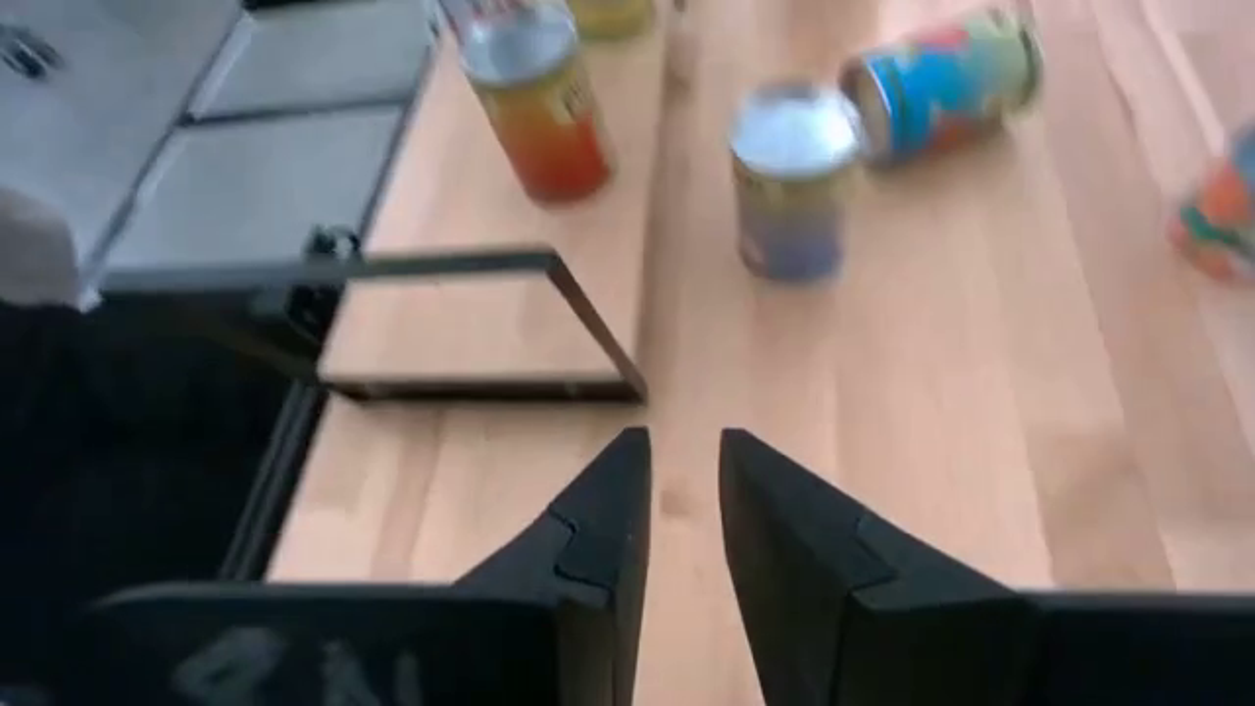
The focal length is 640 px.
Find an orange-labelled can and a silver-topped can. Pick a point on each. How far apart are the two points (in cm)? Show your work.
Orange-labelled can: pixel (520, 55), depth ≈ 33.8 cm
Silver-topped can: pixel (795, 130), depth ≈ 33.3 cm
Gap across the image ≈ 15.1 cm
Depth gap = 33.8 - 33.3 = 0.5 cm
Straight-line distance = √(gap across the image² + depth gap²) = √(15.1² + 0.5²) = 15.1 cm
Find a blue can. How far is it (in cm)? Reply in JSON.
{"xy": [934, 87], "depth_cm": 38.2}
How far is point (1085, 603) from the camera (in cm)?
3.5
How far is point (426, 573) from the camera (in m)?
0.357
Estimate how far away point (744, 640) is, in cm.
30.7
